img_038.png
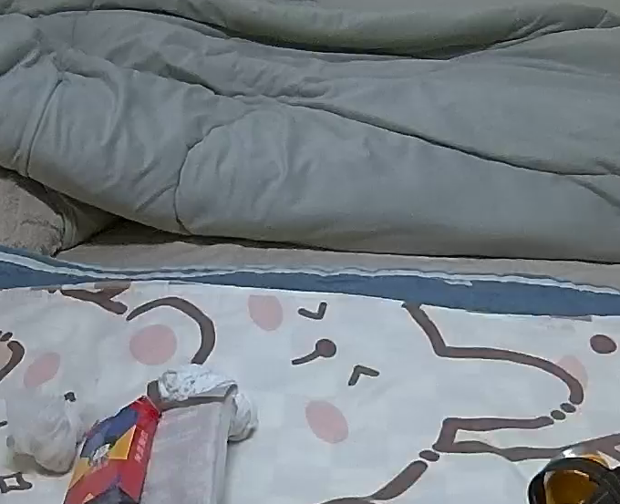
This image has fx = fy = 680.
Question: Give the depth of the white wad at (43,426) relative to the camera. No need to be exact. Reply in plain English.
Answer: The white wad at (43,426) appears at a camera distance of 451 millimeters.

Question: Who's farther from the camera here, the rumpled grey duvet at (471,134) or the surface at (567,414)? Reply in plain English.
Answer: Between the surface at (567,414) and the rumpled grey duvet at (471,134), the one that lies farther from the camera is the rumpled grey duvet at (471,134).

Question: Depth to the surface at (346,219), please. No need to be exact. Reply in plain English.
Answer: The distance from the camera to the surface at (346,219) is 769 millimeters.

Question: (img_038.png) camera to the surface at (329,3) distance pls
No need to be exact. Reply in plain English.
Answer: The estimated depth of the surface at (329,3) from the camera is 1211 millimeters.

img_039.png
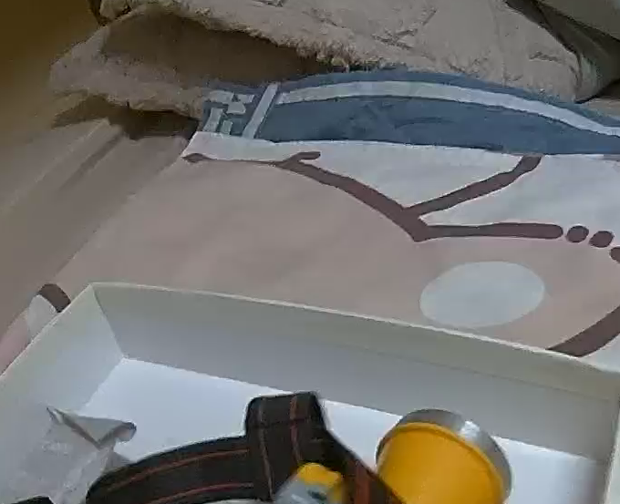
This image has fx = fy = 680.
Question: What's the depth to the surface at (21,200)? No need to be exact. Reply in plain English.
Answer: The distance from the camera to the surface at (21,200) is 590 millimeters.

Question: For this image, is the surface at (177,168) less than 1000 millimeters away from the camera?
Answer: Yes.

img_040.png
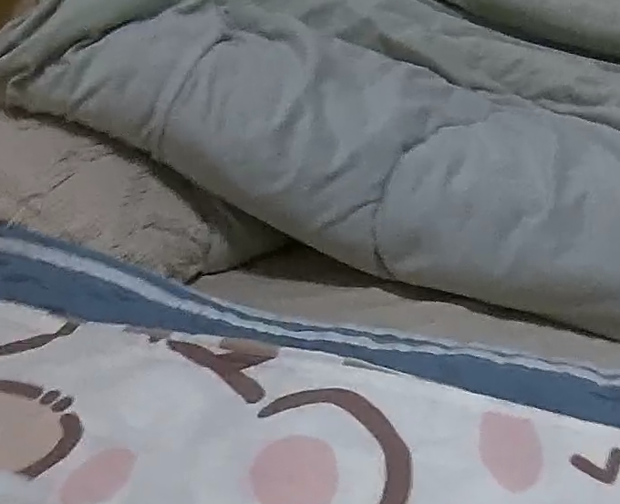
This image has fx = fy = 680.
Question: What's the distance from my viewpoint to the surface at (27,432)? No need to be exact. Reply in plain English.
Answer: Looking through the camera, the surface at (27,432) is about 359 millimeters away.

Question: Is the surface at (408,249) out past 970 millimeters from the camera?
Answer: No.

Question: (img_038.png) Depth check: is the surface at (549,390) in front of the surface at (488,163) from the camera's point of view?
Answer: Yes.

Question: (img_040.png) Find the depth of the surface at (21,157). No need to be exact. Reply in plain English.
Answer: The distance from the camera to the surface at (21,157) is 559 millimeters.

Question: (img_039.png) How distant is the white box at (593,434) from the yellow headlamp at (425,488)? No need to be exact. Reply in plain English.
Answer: The yellow headlamp at (425,488) and the white box at (593,434) are 81 millimeters apart.

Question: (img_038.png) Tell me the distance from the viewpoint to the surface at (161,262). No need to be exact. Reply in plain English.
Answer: The surface at (161,262) has a depth from the camera of 785 millimeters.

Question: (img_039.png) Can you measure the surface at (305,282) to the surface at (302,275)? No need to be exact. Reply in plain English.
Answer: The Euclidean distance from the surface at (305,282) to the surface at (302,275) measures 6 millimeters.

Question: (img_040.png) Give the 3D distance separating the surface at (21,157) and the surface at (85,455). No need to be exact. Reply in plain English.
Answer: The surface at (85,455) lies at a distance from the surface at (21,157) of about 323 millimeters.

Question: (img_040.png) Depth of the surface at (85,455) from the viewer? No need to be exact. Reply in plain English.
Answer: The surface at (85,455) is at a depth of 338 millimeters.

